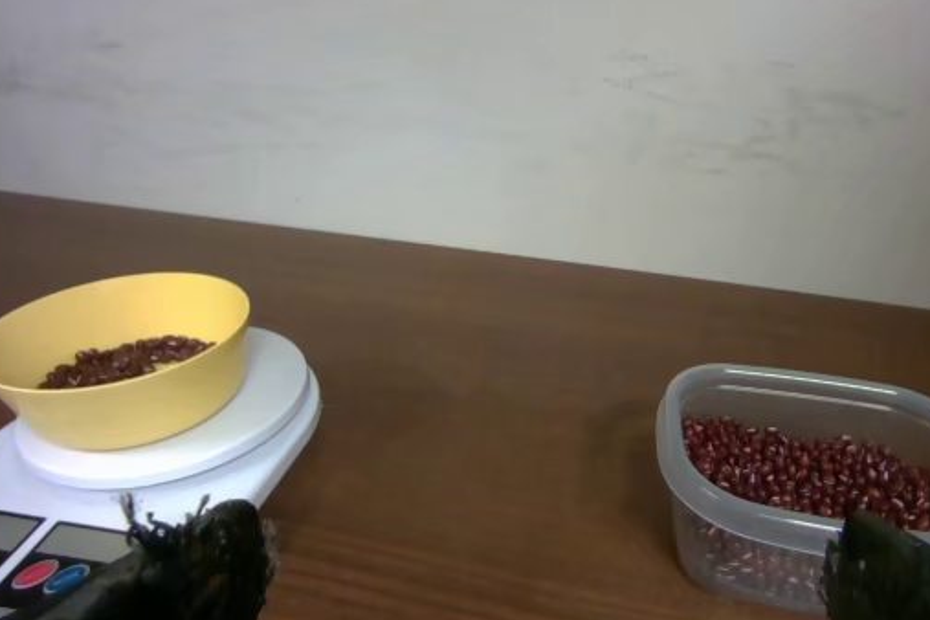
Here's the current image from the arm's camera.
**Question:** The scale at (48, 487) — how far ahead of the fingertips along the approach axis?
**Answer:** 6.0 inches

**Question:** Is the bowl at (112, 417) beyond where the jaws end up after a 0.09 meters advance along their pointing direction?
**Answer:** yes

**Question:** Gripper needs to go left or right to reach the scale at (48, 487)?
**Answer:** left

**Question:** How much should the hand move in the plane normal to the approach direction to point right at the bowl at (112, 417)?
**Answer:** left: 7.9 inches, down: 3.2 inches

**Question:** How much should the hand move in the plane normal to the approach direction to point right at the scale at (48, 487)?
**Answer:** left: 9.6 inches, down: 4.8 inches

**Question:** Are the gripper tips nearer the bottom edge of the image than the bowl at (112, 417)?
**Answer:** yes

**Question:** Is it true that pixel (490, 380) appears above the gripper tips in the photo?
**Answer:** yes

